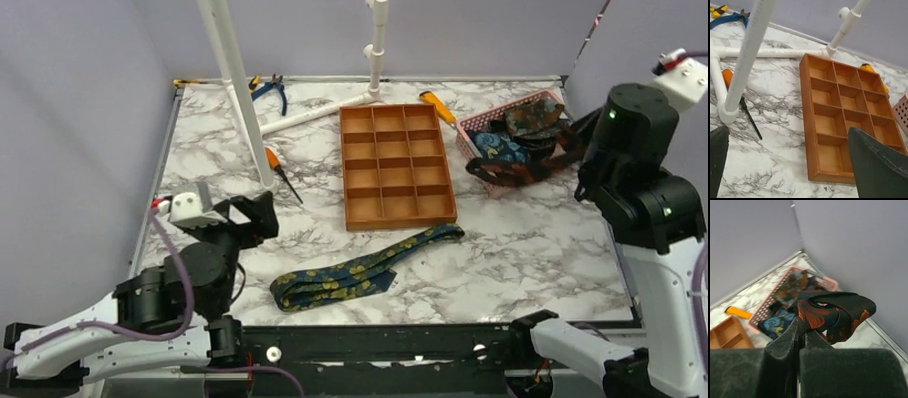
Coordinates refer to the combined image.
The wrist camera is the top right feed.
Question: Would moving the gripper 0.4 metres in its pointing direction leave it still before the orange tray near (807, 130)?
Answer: no

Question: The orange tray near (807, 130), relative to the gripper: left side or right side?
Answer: right

